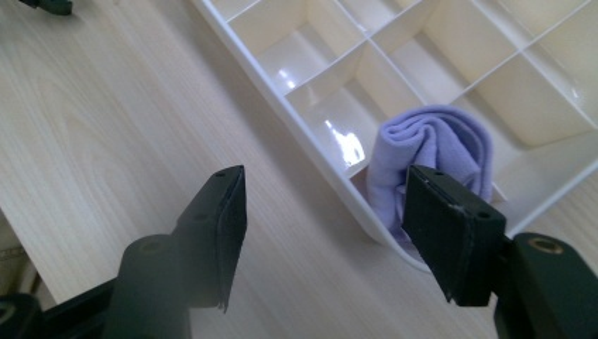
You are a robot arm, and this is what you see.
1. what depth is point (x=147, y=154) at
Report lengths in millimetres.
217
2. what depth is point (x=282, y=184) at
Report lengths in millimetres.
209
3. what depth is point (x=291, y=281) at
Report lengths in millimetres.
197
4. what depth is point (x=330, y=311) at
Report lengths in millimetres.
193
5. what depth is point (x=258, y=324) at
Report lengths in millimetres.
194
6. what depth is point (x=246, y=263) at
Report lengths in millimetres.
201
